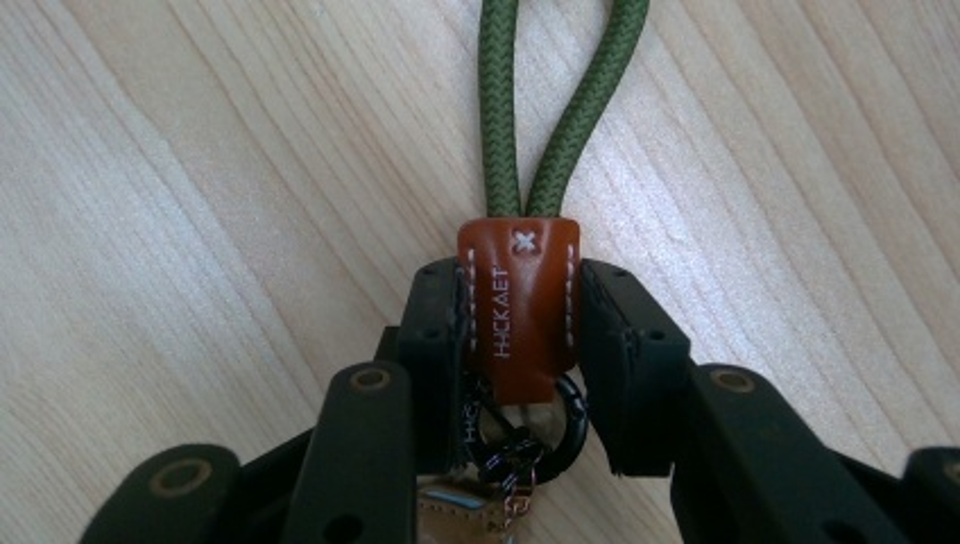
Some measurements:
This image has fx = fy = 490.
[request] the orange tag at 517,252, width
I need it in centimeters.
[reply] about 1.9 cm
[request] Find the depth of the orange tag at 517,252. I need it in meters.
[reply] about 0.085 m
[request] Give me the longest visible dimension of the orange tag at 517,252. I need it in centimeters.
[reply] about 3.3 cm
